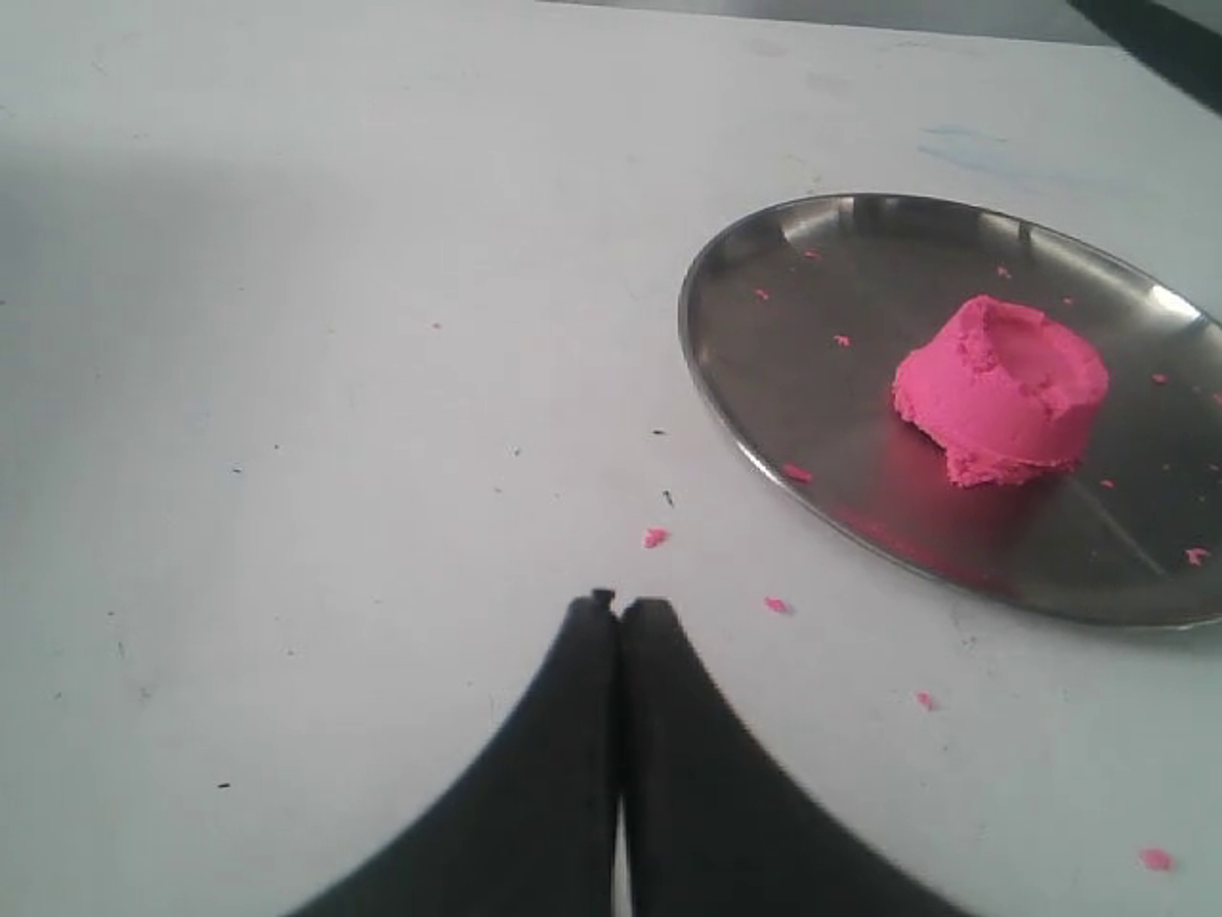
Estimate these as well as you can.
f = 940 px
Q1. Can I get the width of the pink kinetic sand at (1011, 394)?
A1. Approximately 6.9 cm

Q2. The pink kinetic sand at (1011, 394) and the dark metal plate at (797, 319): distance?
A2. Approximately 10.5 cm

